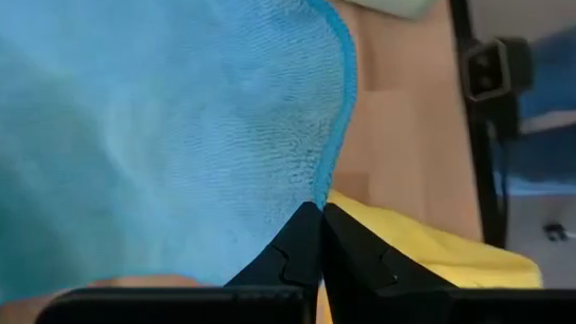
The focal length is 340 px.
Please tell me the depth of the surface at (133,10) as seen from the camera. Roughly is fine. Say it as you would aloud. Twenty-one centimetres.
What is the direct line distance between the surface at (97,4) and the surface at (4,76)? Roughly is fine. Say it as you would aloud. Eight centimetres.
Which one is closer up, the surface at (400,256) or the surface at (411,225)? The surface at (400,256).
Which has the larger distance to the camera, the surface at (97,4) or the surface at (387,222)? The surface at (387,222).
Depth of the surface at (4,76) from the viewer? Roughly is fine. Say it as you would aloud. Twenty-two centimetres.
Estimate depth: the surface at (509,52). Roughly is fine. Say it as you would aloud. Twenty-seven centimetres.
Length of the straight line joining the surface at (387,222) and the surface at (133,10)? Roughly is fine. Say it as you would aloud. Twenty-four centimetres.
